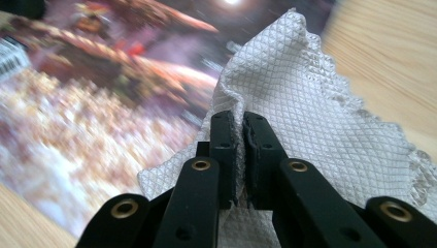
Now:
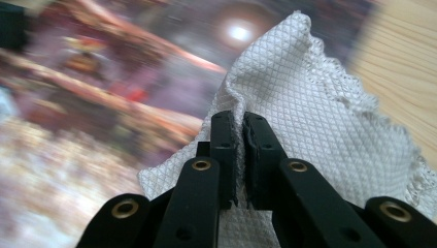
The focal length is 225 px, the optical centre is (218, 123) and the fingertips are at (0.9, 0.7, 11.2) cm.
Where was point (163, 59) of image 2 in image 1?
[163, 21]
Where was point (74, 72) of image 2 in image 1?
[83, 32]
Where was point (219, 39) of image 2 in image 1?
[214, 4]
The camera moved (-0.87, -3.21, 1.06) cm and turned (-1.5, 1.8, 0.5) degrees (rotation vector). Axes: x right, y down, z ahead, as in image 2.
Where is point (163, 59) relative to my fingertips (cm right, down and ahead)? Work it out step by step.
Match in image 1: (163, 21)
Lens distortion: small
With the camera's turn undone = (163, 21) rotated by (1.5, -1.8, -0.5) degrees = (154, 13)
Shift in y = 13 - 59 = -46 px
Pixels from centre = 13 - 123 = -110 px
Depth = (focal length · move down - pixels from centre · move ahead) / shift = (225 · (-3.21) - (-110) · 1.06) / (-46) = (-722.25 - (-116.6)) / (-46) = -605.65 / (-46) = 13.2 cm
Right of the camera = (x - centre x) · depth / focal length = (163 - 218) · 13.2 / 225 = -3.2 cm
Down from the camera = (y - centre y) · depth / focal length = (59 - 123) · 13.2 / 225 = -3.8 cm
Offset = (right, down, depth) - fingertips = (-3.2, -3.8, 13.2) - (0.9, 0.7, 11.2) = (-4.1, -4.5, 2.0) cm
Between the fingers? no
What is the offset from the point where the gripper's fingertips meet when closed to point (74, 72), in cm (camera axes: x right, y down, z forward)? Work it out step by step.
Match in image 1: (83, 32)
Lens distortion: small
With the camera's turn undone = (83, 32) rotated by (1.5, -1.8, -0.5) degrees = (71, 24)
Shift in y = 24 - 72 = -48 px
Pixels from centre = 24 - 123 = -99 px
Depth = (focal length · move down - pixels from centre · move ahead) / shift = (225 · (-3.21) - (-99) · 1.06) / (-48) = (-722.25 - (-104.94)) / (-48) = -617.31 / (-48) = 12.9 cm
Right of the camera = (x - centre x) · depth / focal length = (74 - 218) · 12.9 / 225 = -8.3 cm
Down from the camera = (y - centre y) · depth / focal length = (72 - 123) · 12.9 / 225 = -2.9 cm
Offset = (right, down, depth) - fingertips = (-8.3, -2.9, 12.9) - (0.9, 0.7, 11.2) = (-9.2, -3.6, 1.7) cm
Between the fingers? no
